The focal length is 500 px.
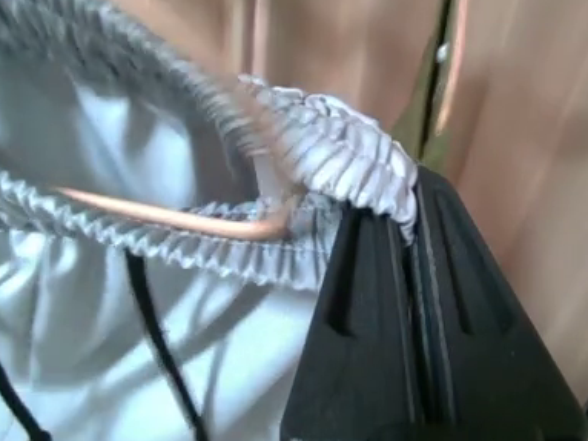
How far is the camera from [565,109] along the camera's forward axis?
58.3 centimetres

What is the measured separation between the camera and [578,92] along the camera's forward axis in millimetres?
563

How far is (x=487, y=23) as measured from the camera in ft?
1.840

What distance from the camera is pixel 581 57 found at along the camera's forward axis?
1.757ft

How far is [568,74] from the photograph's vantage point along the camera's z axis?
0.555m

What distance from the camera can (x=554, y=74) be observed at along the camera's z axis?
56.2cm
